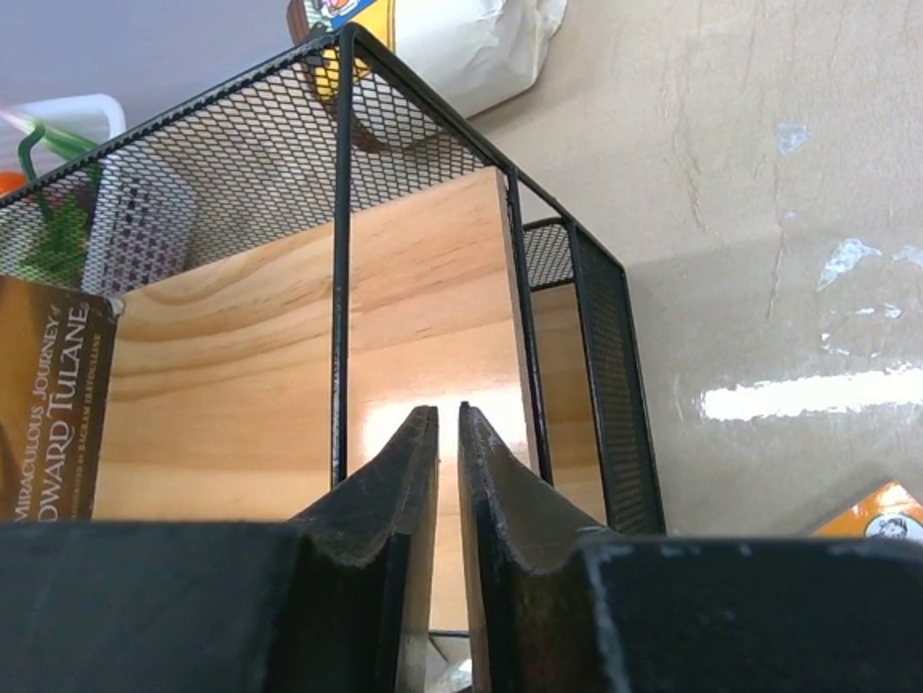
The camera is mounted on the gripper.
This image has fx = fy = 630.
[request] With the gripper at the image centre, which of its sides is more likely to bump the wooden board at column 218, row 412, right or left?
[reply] left
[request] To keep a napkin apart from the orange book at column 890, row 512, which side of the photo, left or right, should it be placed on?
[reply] left
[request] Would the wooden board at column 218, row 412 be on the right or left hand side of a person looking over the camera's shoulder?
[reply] left
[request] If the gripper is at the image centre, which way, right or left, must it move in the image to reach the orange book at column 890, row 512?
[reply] right
